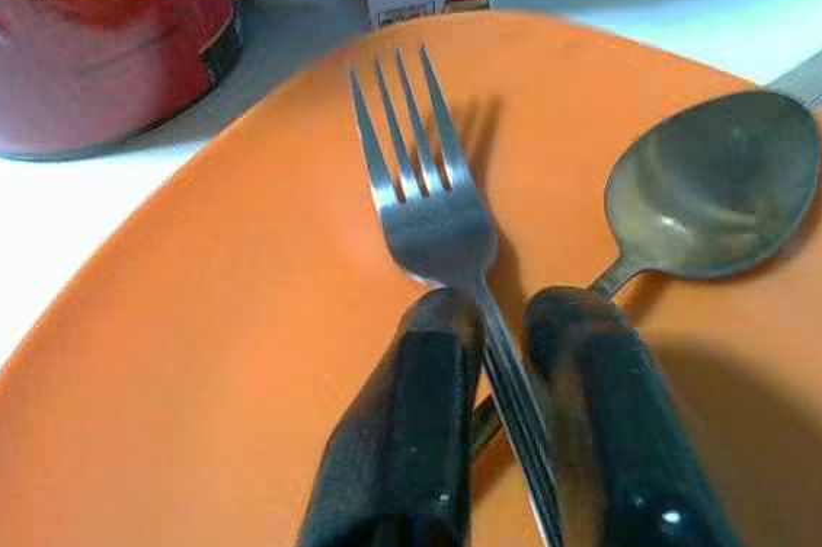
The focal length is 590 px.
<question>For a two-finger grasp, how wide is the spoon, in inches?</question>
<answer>Something like 1.9 inches.</answer>
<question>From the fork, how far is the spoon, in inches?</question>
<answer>My estimate is 2.7 inches.</answer>
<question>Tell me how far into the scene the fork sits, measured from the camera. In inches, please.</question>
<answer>The fork sits about 5.7 inches away.</answer>
